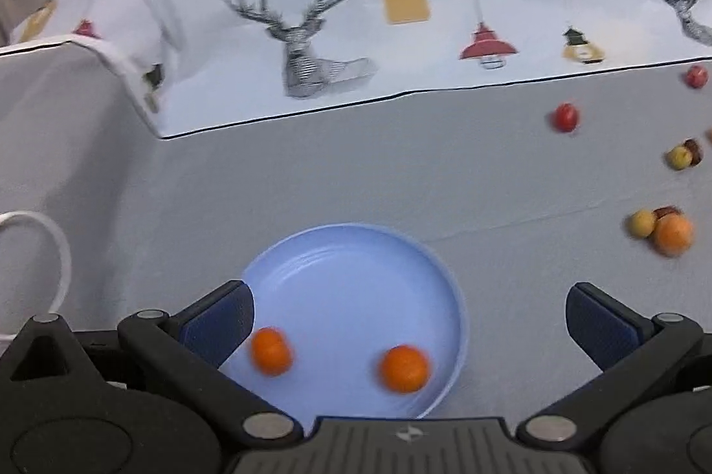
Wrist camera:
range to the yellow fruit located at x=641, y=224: 16.8 inches
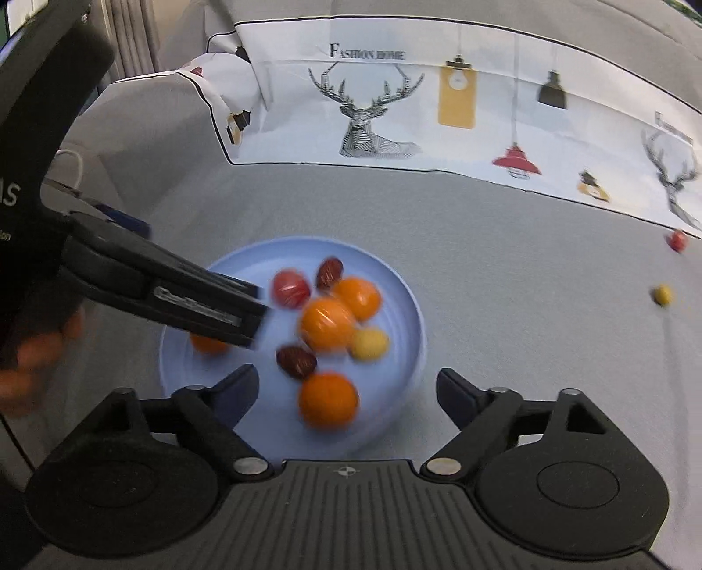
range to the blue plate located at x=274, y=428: 7.8 inches
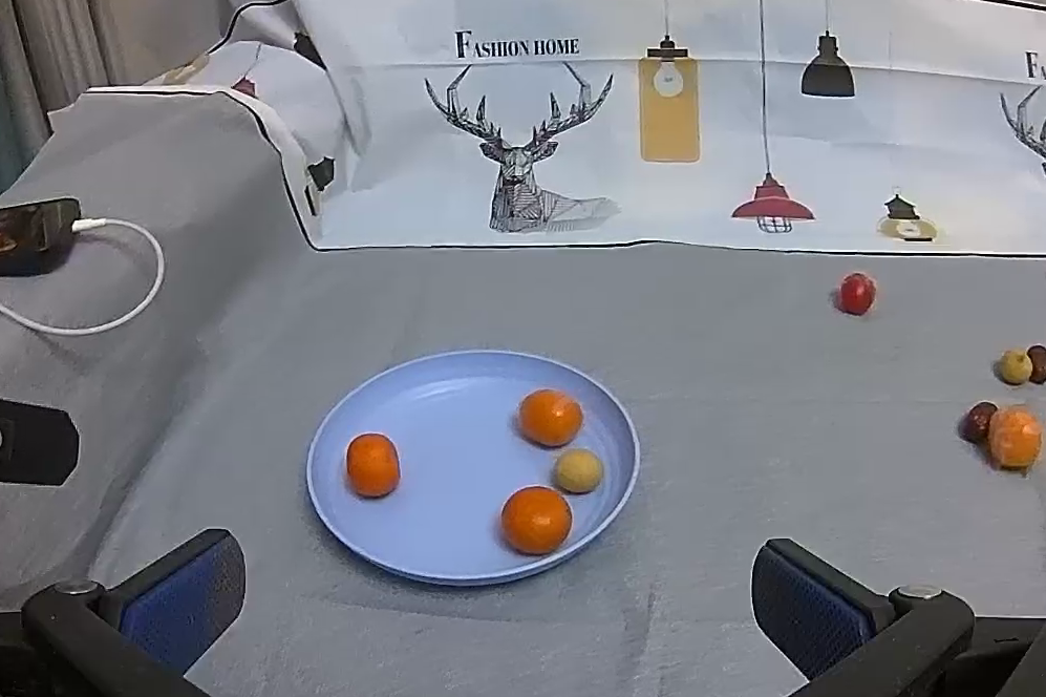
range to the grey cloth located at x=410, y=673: 14.4 inches
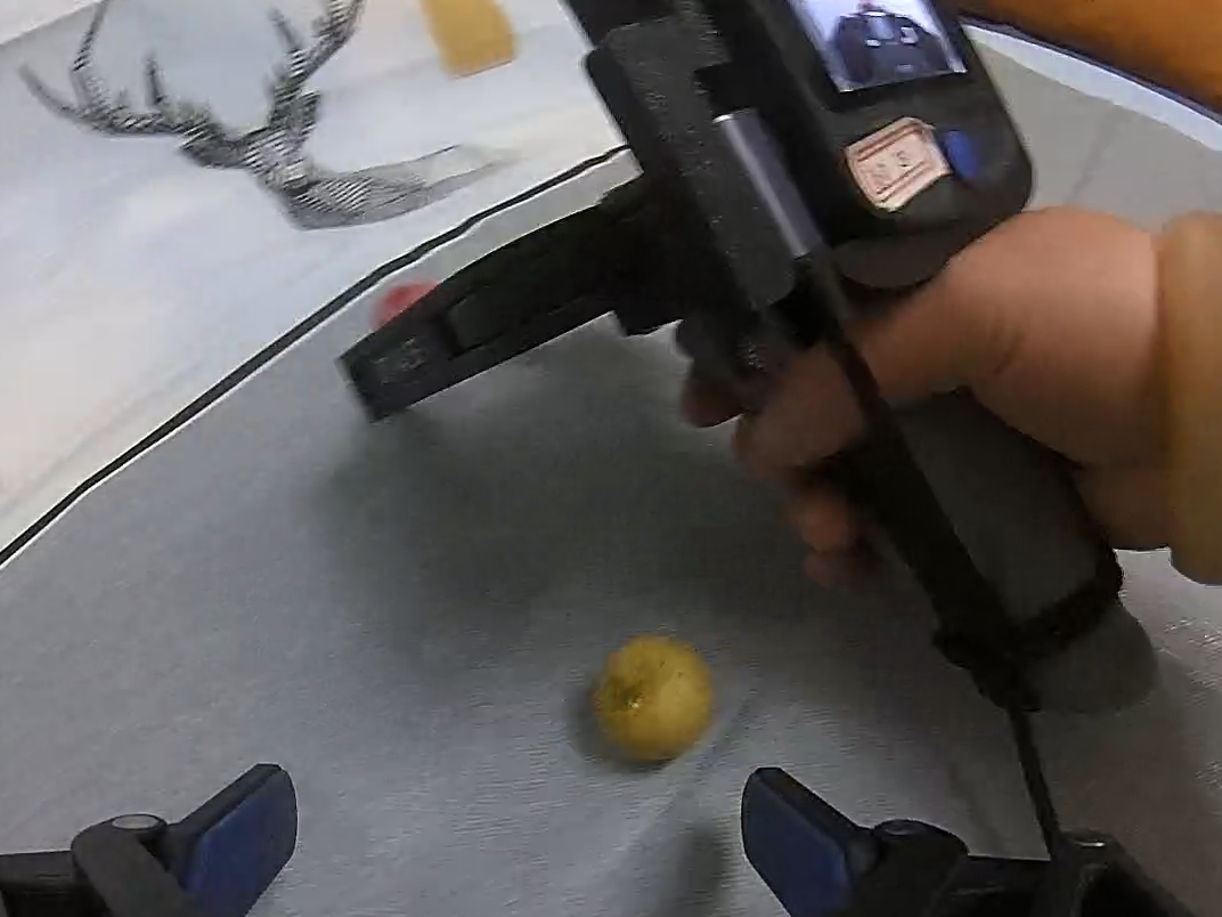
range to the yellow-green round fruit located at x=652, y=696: 6.7 inches
